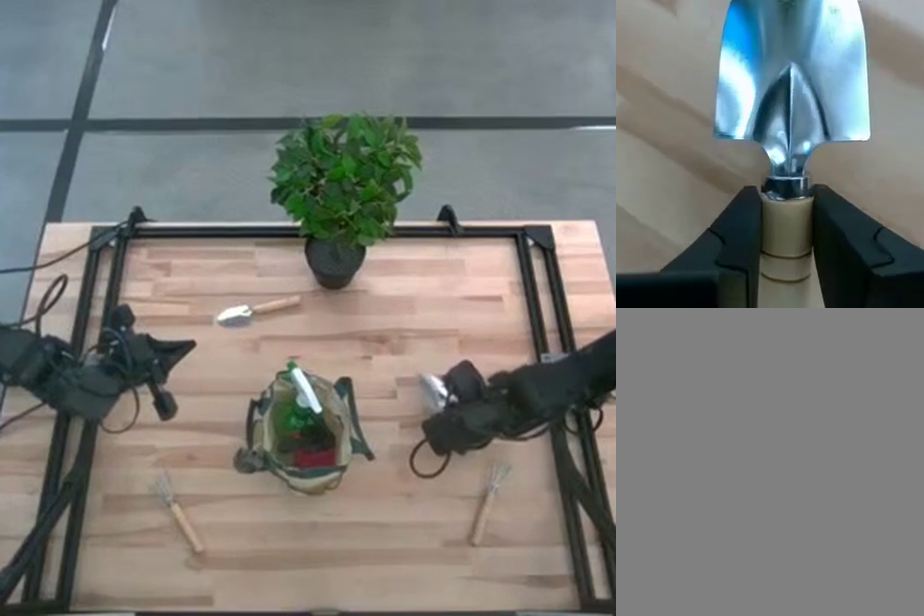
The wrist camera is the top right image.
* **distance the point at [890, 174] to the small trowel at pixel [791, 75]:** 6.8 cm
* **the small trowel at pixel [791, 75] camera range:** 9.9 cm
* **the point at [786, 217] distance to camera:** 9.9 cm
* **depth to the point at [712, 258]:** 6.3 cm
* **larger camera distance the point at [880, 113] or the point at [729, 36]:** The point at [880, 113]
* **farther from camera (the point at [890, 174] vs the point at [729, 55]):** The point at [890, 174]
